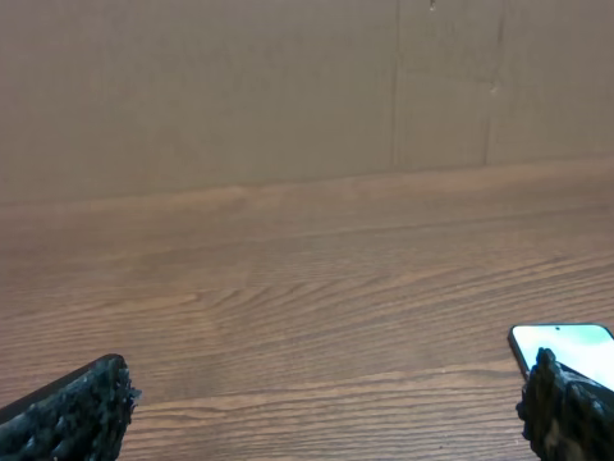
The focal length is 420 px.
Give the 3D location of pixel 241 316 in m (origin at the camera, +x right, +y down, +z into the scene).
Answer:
(-0.057, 0.076, 0.369)

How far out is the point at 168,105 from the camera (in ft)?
1.865

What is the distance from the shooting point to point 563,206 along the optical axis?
0.493m

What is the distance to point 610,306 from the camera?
0.339 meters

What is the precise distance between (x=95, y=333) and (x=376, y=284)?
251mm

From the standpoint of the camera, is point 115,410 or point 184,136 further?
point 184,136

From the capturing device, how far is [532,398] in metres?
0.093

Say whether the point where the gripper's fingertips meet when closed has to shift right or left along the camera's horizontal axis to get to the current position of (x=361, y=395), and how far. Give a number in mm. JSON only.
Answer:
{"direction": "right", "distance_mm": 33}

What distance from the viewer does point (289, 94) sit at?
56.8 cm

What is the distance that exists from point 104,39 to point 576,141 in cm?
68.0

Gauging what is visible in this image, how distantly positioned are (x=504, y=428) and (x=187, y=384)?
22.1 cm

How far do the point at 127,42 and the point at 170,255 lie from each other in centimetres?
27.8

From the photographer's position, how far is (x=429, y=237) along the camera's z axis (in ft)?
1.505

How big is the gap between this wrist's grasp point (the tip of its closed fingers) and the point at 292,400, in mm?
213

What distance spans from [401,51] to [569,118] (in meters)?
0.284

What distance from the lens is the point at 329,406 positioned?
283 mm

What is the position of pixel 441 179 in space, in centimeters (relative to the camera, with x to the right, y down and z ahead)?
(19.5, -7.3, 58.7)

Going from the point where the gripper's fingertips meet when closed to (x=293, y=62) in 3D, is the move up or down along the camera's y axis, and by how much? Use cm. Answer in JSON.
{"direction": "up", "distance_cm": 25.5}

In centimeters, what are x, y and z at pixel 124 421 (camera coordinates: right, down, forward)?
(-4.2, 4.4, 9.7)

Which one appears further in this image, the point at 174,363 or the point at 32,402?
the point at 174,363

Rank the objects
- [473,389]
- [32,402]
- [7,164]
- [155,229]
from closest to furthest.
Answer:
[32,402]
[473,389]
[155,229]
[7,164]

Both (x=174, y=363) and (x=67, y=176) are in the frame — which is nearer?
(x=174, y=363)

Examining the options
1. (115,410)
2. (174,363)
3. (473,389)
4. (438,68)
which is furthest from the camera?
(438,68)

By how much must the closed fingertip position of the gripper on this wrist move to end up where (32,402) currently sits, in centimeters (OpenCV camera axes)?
(-5.1, -0.5, -2.3)

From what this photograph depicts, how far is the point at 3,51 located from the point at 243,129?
30.0cm

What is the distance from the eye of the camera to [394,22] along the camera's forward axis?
0.532 m

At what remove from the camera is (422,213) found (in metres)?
0.507
